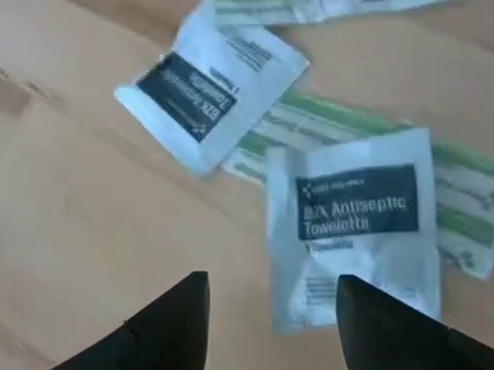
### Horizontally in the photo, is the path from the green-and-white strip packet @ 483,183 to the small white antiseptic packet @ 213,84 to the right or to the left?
left

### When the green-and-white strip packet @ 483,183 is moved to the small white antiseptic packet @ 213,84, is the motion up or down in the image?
up

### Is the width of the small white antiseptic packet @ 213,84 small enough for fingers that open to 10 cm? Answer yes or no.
yes

